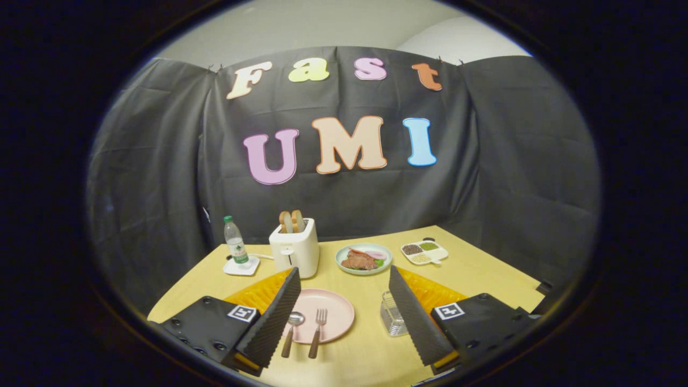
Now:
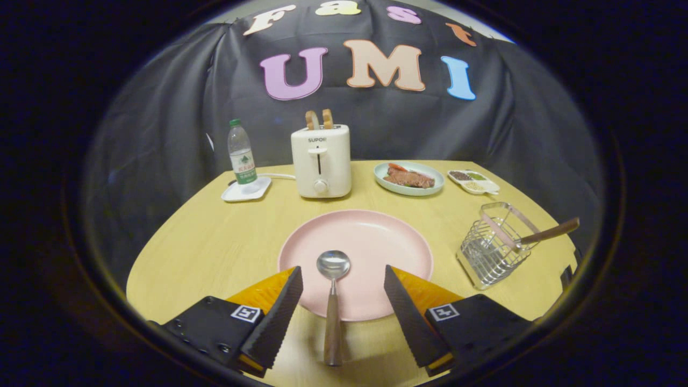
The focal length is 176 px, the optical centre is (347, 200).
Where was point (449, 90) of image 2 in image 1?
[410, 160]
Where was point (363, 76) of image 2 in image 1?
[329, 161]
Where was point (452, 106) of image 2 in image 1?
[413, 175]
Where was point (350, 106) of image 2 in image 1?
[321, 190]
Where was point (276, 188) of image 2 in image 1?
[263, 267]
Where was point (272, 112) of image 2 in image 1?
[257, 193]
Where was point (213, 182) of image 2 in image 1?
[213, 253]
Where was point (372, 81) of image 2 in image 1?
[338, 166]
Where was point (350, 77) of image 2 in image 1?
[319, 163]
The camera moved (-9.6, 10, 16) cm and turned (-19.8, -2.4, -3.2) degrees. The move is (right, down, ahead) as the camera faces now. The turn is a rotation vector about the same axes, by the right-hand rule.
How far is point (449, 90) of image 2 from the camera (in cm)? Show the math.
In image 1: (410, 160)
Lens distortion: too large to triangulate
Depth ≈ 54.1 cm
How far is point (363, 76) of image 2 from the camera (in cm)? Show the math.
In image 1: (329, 161)
Lens distortion: too large to triangulate
Depth ≈ 54.3 cm
